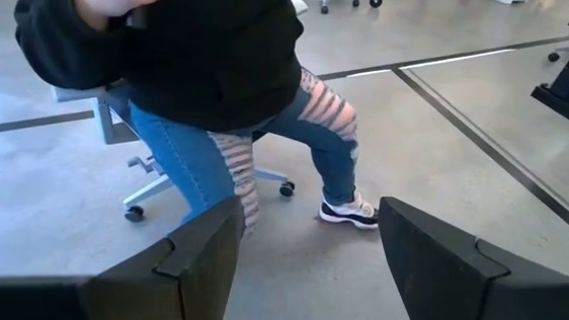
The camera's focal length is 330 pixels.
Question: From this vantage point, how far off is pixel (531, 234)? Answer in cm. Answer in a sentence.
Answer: Pixel (531, 234) sits 138.0 cm from the camera.

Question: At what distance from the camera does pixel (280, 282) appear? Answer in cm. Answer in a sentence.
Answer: Pixel (280, 282) has a depth from the camera of 120.4 cm.

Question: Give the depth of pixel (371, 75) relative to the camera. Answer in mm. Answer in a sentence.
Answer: Looking through the camera, pixel (371, 75) is about 2328 mm away.

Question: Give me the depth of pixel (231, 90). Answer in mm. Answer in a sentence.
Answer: Looking through the camera, pixel (231, 90) is about 570 mm away.

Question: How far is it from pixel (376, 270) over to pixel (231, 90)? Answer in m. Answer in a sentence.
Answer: The real-world distance between pixel (376, 270) and pixel (231, 90) is approximately 0.965 m.

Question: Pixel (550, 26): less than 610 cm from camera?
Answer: Yes

